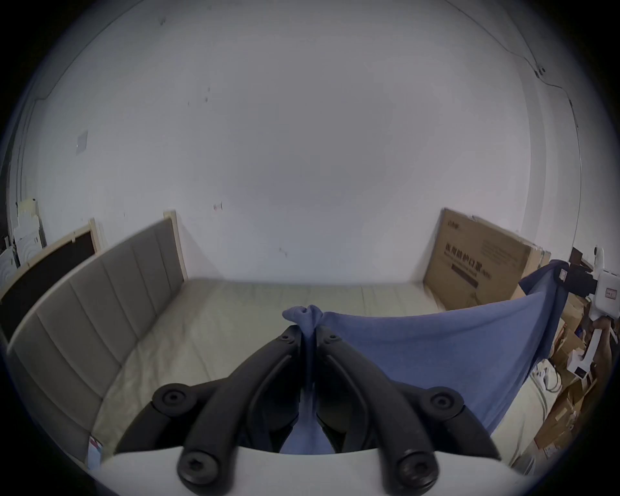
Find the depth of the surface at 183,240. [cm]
roughly 86.3 centimeters
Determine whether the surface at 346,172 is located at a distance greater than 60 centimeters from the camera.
yep
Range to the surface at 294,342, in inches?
roughly 3.5 inches
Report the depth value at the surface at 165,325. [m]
roughly 0.570 meters
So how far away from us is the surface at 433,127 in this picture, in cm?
roughly 71.1 centimeters
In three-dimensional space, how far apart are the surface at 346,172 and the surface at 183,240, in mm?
roughly 928 millimeters
